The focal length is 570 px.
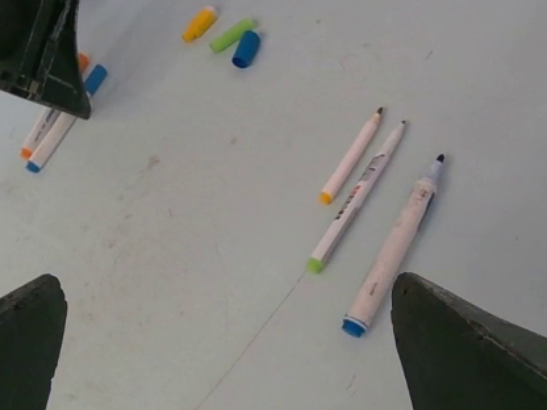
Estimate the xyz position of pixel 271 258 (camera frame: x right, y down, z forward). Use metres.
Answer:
(-0.002, 0.037, 0.397)

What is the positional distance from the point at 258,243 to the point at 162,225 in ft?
0.27

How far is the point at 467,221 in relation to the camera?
1.230 feet

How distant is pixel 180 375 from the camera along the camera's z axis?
1.218ft

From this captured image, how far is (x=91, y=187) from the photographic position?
473 millimetres

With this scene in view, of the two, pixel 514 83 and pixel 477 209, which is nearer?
pixel 477 209

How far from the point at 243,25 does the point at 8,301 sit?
0.44m

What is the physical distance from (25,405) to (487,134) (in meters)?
0.36

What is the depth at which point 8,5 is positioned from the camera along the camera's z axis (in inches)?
15.84

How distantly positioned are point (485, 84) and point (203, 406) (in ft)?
0.98

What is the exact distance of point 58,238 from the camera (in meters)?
0.46

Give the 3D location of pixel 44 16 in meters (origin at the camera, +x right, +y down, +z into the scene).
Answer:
(-0.175, -0.144, 0.420)

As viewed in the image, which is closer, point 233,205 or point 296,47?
point 233,205

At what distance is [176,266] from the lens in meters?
0.41

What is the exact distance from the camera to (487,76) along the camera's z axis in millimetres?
426

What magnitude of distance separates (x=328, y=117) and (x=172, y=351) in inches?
8.29

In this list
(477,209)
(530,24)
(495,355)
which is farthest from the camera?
(530,24)

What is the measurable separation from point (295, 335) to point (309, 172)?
124mm

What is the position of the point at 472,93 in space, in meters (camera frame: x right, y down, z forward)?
(0.143, -0.080, 0.423)

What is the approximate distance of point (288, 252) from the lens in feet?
1.30

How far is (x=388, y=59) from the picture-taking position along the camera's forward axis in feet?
1.50

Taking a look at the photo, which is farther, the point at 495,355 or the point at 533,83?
the point at 533,83

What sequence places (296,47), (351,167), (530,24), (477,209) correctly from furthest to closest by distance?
(296,47)
(530,24)
(351,167)
(477,209)
